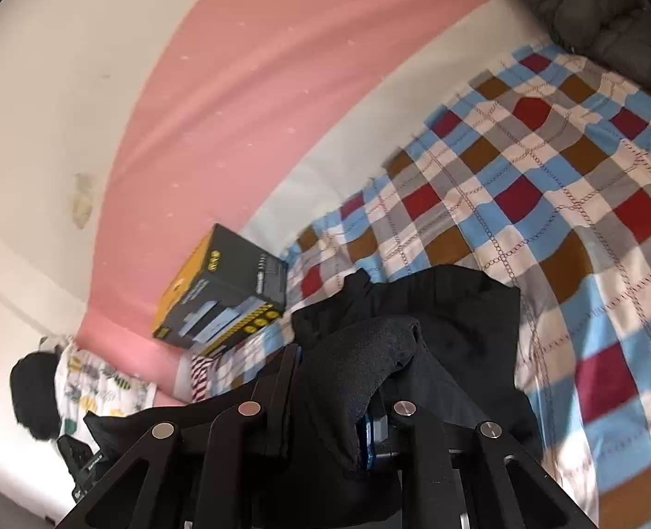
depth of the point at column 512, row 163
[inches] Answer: 15.5 inches.
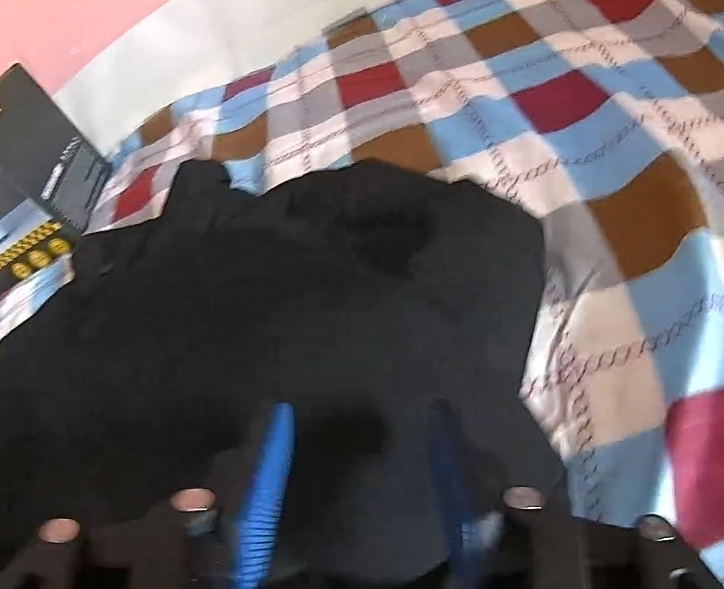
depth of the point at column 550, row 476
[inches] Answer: 6.4 inches.
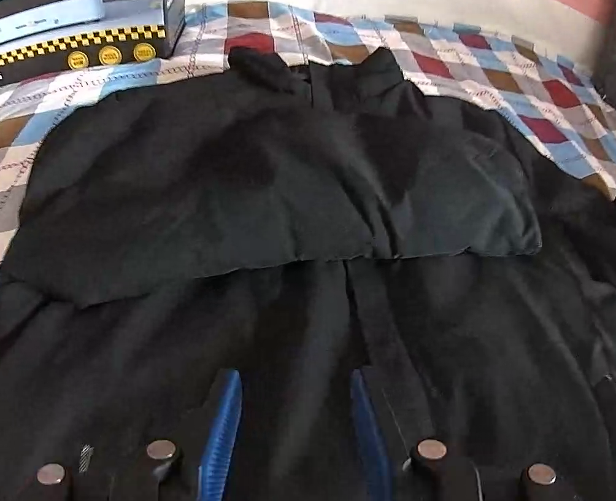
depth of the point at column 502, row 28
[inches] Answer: 26.3 inches.
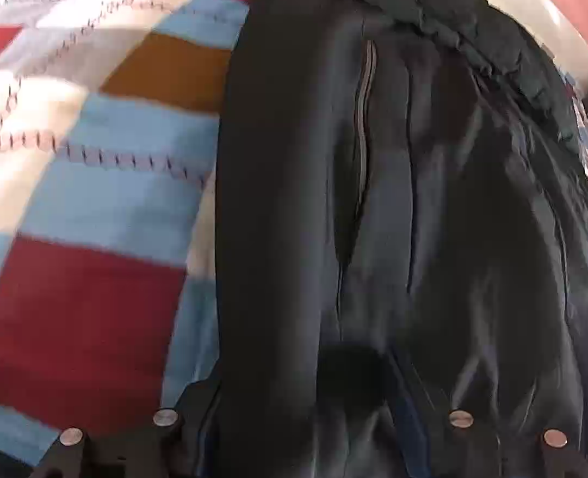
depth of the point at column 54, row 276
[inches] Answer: 3.8 inches.
